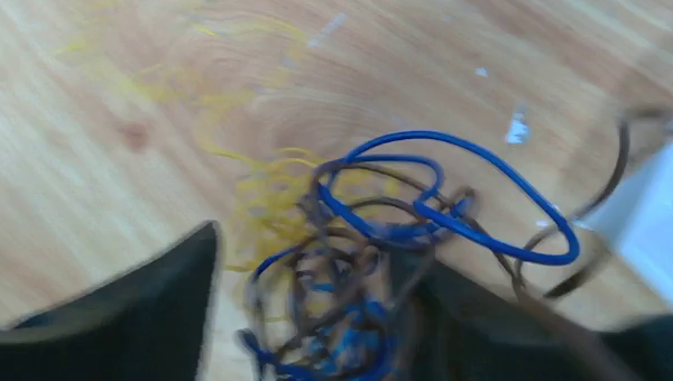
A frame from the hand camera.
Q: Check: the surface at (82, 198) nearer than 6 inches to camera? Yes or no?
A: no
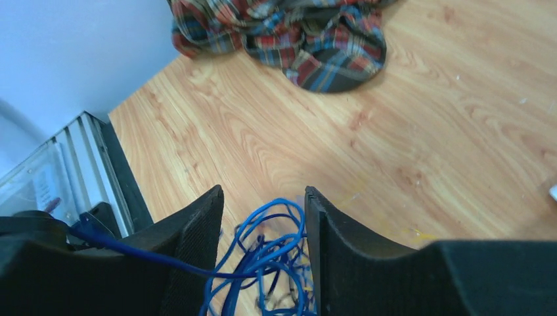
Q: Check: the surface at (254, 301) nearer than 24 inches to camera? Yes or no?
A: yes
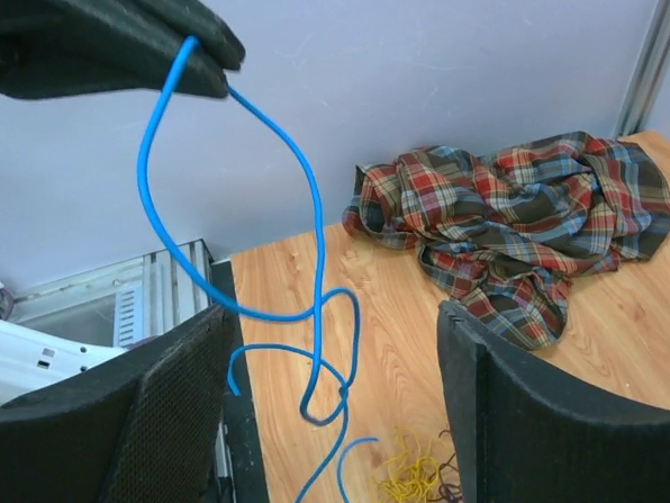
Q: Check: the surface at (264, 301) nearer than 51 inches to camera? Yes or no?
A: yes
